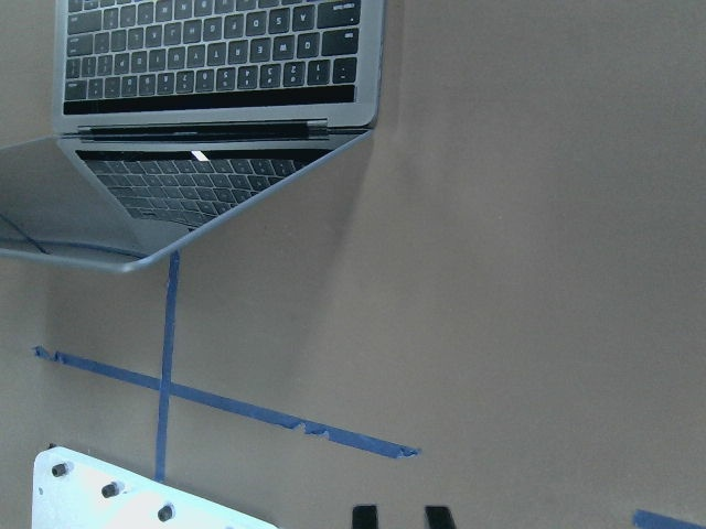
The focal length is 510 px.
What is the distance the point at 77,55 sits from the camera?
43.0cm

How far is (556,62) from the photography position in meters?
0.29

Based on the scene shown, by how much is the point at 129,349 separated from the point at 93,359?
45 millimetres

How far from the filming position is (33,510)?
0.47 m

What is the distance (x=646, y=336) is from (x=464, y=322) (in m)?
0.10

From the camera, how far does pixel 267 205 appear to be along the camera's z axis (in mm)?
368

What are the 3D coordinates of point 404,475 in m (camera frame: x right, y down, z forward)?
(0.032, 0.139, 0.332)

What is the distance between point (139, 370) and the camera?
0.42 metres

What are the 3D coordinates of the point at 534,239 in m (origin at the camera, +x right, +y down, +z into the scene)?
(0.104, -0.013, 0.296)

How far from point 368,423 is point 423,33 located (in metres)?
0.25

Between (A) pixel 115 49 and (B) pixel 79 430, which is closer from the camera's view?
(A) pixel 115 49

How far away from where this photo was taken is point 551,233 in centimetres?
29.2

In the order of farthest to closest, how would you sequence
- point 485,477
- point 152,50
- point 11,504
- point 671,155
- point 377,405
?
point 11,504, point 152,50, point 377,405, point 485,477, point 671,155

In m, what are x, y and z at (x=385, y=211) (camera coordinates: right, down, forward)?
(0.020, -0.034, 0.332)

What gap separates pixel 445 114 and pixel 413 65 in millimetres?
38

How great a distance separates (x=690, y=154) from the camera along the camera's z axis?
264mm

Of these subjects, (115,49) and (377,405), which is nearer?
(377,405)

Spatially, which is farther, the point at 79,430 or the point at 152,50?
the point at 79,430

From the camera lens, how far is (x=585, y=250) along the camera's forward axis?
285 mm

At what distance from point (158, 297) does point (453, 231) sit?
24.5 cm

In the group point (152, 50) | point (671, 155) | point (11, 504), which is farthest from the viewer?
point (11, 504)

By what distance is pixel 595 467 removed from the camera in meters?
0.29

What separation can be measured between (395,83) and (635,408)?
237mm
